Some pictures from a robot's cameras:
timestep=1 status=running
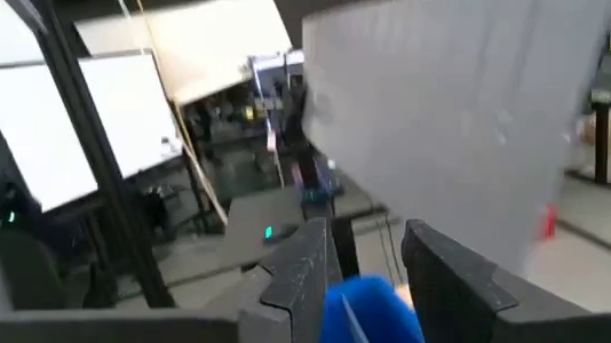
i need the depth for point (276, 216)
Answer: About 1.37 metres
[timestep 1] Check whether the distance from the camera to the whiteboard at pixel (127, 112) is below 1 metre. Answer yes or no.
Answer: No
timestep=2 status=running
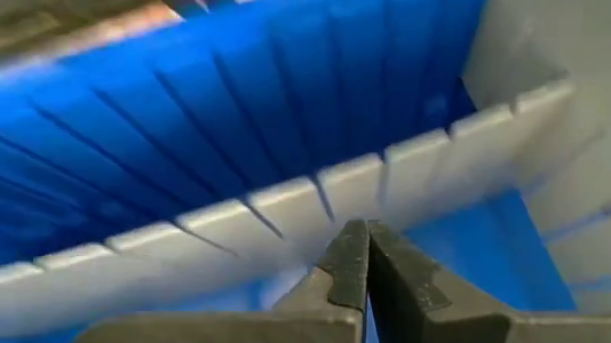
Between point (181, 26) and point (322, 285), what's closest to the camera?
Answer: Point (322, 285)
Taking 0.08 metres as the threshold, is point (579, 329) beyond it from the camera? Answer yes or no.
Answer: No
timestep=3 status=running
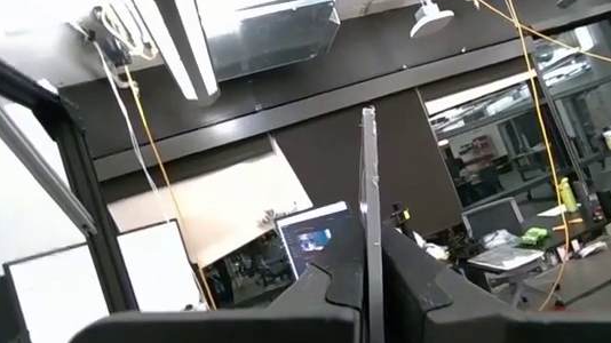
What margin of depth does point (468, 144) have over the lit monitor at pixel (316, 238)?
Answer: About 2.17 metres
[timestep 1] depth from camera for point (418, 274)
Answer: About 0.09 metres
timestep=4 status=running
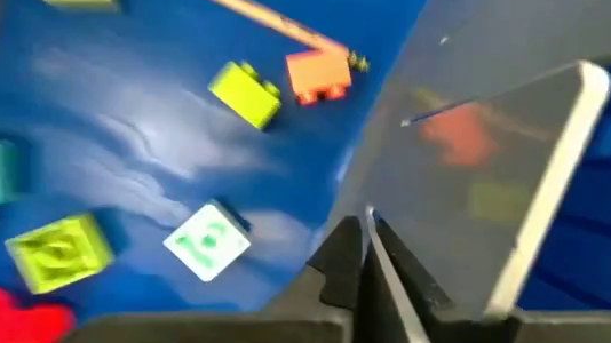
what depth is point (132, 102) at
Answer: About 0.22 metres
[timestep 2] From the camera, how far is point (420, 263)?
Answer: About 0.07 metres
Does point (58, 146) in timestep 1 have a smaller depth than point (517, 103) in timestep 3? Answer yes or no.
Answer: Yes
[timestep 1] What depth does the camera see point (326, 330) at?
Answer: About 0.82 metres
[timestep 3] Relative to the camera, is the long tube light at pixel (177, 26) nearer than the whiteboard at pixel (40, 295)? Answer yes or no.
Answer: Yes
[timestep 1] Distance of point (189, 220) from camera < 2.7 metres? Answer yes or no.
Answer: No
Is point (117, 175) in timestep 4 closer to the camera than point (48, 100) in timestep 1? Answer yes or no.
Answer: Yes
